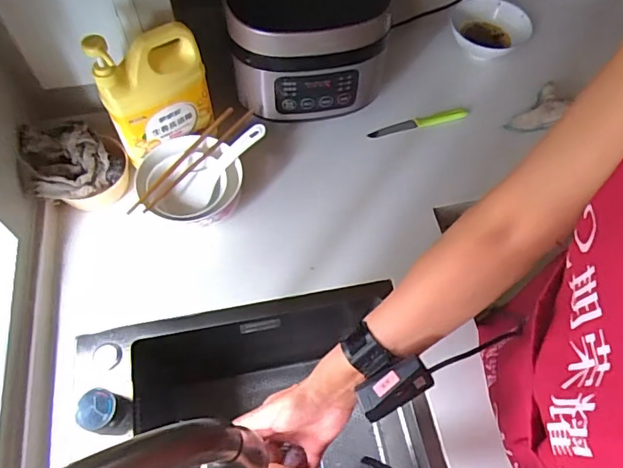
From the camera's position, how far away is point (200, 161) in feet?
2.431

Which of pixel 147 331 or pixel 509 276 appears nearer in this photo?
pixel 509 276

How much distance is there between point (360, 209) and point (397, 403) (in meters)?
0.416

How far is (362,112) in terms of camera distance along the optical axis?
84.7 cm

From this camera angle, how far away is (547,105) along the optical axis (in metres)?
0.887

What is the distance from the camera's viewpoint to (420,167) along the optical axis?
86.1 centimetres

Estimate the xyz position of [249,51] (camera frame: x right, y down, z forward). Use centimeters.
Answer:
(-8.8, -26.1, 70.0)

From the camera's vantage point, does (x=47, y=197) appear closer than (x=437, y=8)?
Yes

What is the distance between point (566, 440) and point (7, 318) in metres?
0.681

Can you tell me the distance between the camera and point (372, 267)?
74.6 cm

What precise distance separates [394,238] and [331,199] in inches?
4.77

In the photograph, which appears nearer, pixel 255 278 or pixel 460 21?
pixel 255 278

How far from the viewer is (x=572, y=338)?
1.076ft

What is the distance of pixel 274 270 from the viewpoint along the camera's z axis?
0.726 m

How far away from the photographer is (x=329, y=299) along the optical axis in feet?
2.345

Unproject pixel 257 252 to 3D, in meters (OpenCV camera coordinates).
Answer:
(-0.081, 0.028, 0.739)

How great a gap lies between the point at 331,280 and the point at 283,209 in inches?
5.74

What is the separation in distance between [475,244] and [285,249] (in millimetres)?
374

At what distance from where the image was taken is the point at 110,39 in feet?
2.242

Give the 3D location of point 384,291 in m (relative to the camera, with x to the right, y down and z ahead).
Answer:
(0.107, 0.084, 0.720)

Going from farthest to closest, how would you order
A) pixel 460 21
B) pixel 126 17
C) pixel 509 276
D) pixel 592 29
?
pixel 592 29 → pixel 460 21 → pixel 126 17 → pixel 509 276

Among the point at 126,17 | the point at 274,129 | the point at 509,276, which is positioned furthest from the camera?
the point at 274,129

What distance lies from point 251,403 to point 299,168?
1.325 feet
